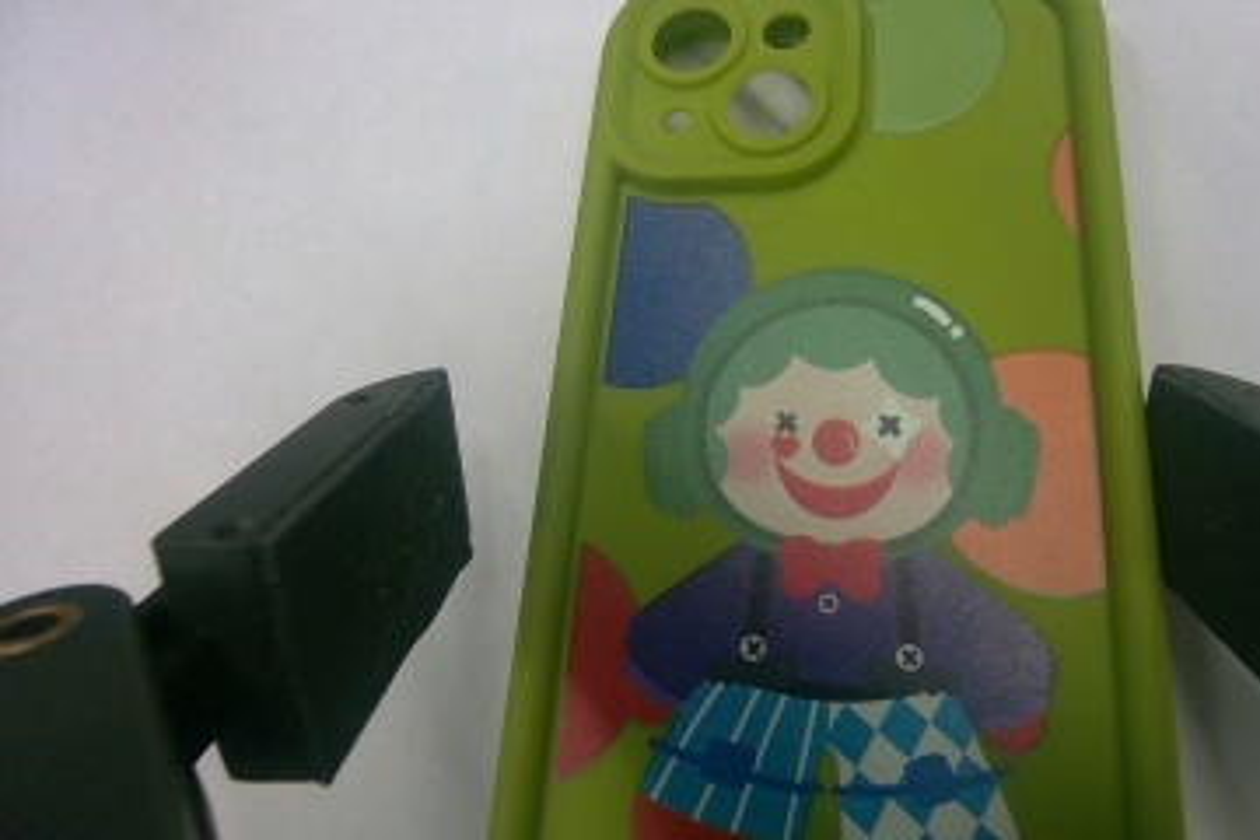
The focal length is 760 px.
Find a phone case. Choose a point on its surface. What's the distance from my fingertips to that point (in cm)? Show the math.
Where the fingertips would meet: pixel (801, 464), depth ≈ 11.2 cm
Phone case: pixel (841, 638), depth ≈ 8.9 cm
Forward = object depth - fingertip depth = 8.9 - 11.2 = -2.3 cm
Right of the fingertips ≈ 0.3 cm
Down from the fingertips ≈ 1.9 cm
Straight-line distance = √(forward² + right² + down²) = √((-2.3)² + 0.3² + 1.9²) = 3.0 cm
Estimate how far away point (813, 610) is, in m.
0.09
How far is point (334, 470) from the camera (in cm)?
6.9
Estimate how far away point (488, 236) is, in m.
0.13
